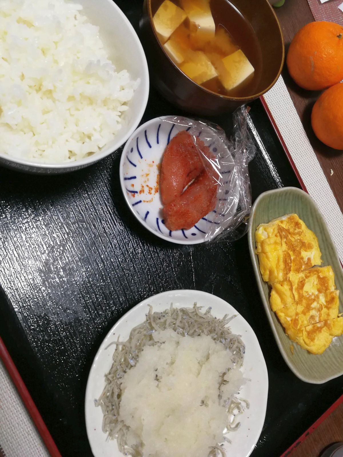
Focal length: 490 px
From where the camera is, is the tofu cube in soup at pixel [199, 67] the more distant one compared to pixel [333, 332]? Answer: no
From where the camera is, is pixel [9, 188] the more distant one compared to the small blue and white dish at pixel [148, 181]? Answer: no
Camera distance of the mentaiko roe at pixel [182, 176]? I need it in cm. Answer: 37
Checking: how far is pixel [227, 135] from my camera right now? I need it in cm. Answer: 40
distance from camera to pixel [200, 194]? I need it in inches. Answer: 14
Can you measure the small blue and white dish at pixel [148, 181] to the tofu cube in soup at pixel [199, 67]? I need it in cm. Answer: 9
